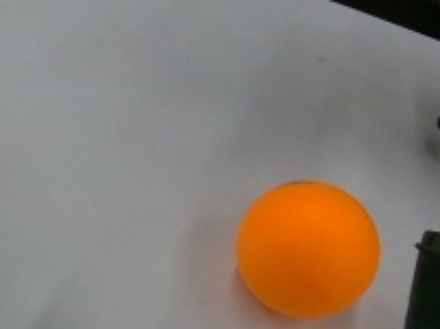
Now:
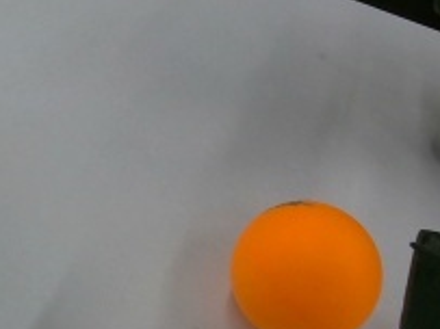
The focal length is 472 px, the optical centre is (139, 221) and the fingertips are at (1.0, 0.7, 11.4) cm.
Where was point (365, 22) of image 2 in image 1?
[362, 29]
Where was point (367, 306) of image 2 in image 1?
[366, 277]
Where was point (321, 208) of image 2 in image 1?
[321, 187]
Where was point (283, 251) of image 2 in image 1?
[287, 225]
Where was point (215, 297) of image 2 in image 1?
[221, 276]
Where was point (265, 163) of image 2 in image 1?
[267, 155]
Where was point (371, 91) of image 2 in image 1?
[368, 92]
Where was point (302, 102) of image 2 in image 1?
[302, 101]
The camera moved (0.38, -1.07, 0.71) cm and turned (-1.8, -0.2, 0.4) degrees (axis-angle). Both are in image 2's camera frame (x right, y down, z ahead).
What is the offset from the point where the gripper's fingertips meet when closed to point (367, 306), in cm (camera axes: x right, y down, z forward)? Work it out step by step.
In image 1: (366, 277)
Lens distortion: small
Corrected for the turn = (366, 277) rotated by (1.8, 0.2, -0.4) degrees = (368, 261)
Disparity in y = 261 - 306 = -45 px
Pixels from centre = 261 - 221 = 40 px
Depth = (focal length * move down - pixels from centre * move ahead) / disparity = (472 * (-1.07) - 40 * 0.71) / (-45) = (-505.04 - 28.4) / (-45) = -533.44 / (-45) = 11.9 cm
Right of the camera = (x - centre x) * depth / focal length = (367 - 139) * 11.9 / 472 = 5.7 cm
Down from the camera = (y - centre y) * depth / focal length = (306 - 221) * 11.9 / 472 = 2.1 cm
From the fingertips = (right, down, depth) - fingertips = (5.7, 2.1, 11.9) - (1.0, 0.7, 11.4) = (4.7, 1.4, 0.5) cm
Between the fingers? maybe
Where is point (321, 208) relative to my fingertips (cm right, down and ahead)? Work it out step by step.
In image 1: (321, 187)
Lens distortion: small
Corrected for the turn = (321, 187) rotated by (1.8, 0.2, -0.4) degrees = (323, 171)
Disparity in y = 171 - 208 = -37 px
Pixels from centre = 171 - 221 = -50 px
Depth = (focal length * move down - pixels from centre * move ahead) / disparity = (472 * (-1.07) - (-50) * 0.71) / (-37) = (-505.04 - (-35.5)) / (-37) = -469.54 / (-37) = 12.7 cm
Right of the camera = (x - centre x) * depth / focal length = (321 - 139) * 12.7 / 472 = 4.9 cm
Down from the camera = (y - centre y) * depth / focal length = (208 - 221) * 12.7 / 472 = -0.3 cm
From the fingertips = (right, down, depth) - fingertips = (4.9, -0.3, 12.7) - (1.0, 0.7, 11.4) = (3.9, -1.0, 1.3) cm
Between the fingers? no
